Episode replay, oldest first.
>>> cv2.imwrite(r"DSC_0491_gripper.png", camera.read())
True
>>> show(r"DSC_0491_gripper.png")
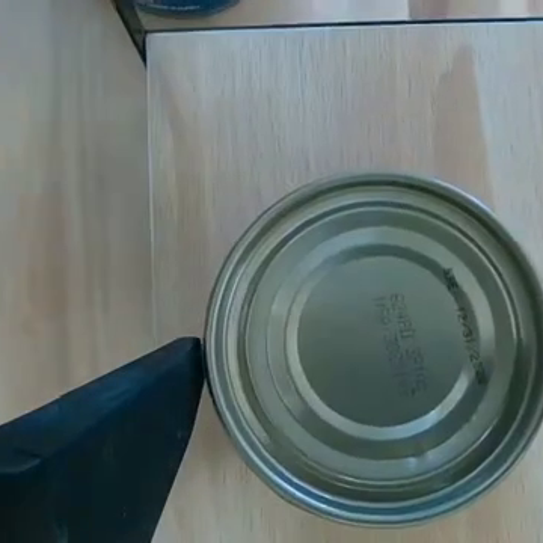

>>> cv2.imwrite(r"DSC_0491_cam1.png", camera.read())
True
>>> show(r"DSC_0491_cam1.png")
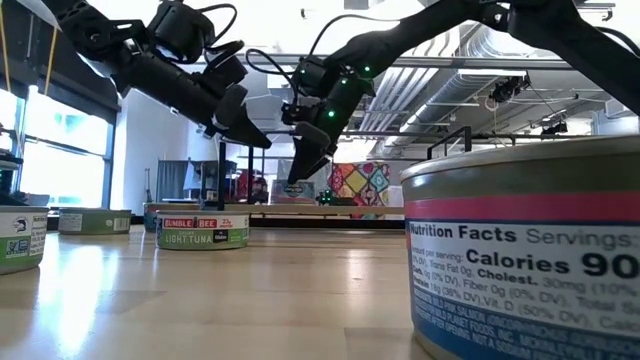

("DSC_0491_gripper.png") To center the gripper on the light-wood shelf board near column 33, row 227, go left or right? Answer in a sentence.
With the gripper as reference, the light-wood shelf board near column 33, row 227 sits to the left.
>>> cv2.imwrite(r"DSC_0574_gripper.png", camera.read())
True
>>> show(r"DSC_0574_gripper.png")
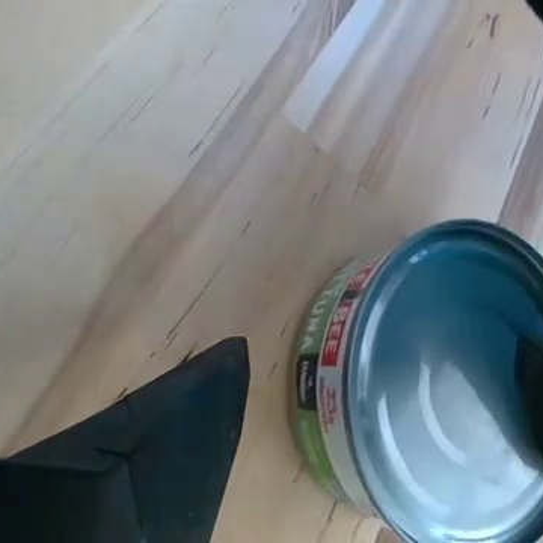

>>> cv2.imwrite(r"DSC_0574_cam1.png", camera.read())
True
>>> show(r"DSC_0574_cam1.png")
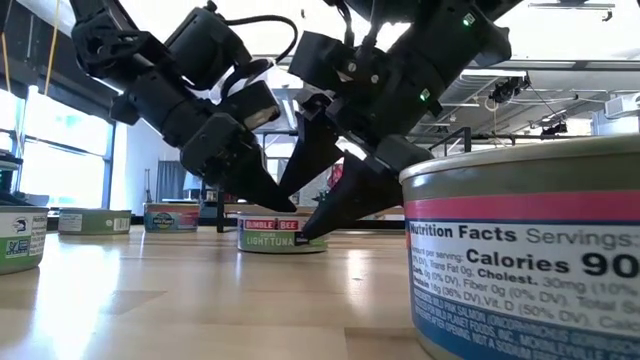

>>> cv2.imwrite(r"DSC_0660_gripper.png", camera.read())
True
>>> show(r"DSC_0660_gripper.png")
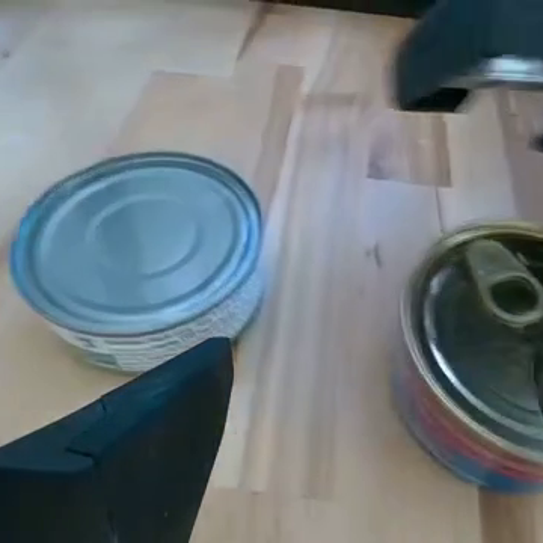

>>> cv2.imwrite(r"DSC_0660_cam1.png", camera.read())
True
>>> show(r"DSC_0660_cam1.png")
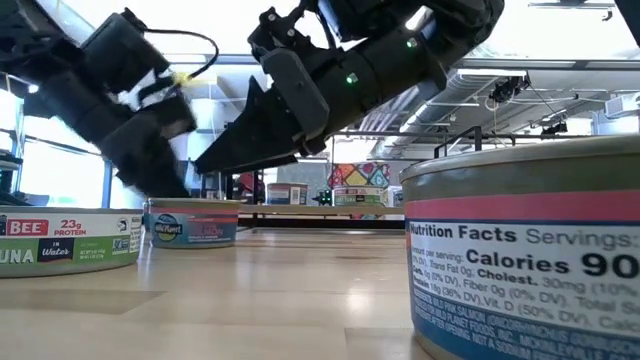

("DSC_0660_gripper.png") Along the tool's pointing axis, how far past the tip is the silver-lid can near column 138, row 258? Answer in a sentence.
The approach depth from the fingertips to the silver-lid can near column 138, row 258 is about 0.063 m.
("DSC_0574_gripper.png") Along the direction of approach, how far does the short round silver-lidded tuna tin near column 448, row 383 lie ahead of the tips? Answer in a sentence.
For the fingertips to be even with the short round silver-lidded tuna tin near column 448, row 383, the arm must advance 0.006 m.
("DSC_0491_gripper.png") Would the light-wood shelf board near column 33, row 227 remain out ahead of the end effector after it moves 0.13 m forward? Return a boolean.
False
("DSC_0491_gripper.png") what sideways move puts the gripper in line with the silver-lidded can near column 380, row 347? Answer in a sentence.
The side offset from the fingertips to the silver-lidded can near column 380, row 347 works out to 0.002 m left.
